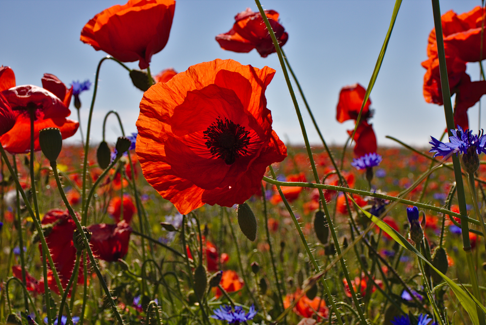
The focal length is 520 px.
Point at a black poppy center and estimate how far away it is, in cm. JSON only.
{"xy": [226, 140], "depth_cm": 23.6}
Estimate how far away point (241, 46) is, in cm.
29.8
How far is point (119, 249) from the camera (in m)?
0.306
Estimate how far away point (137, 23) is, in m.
0.254
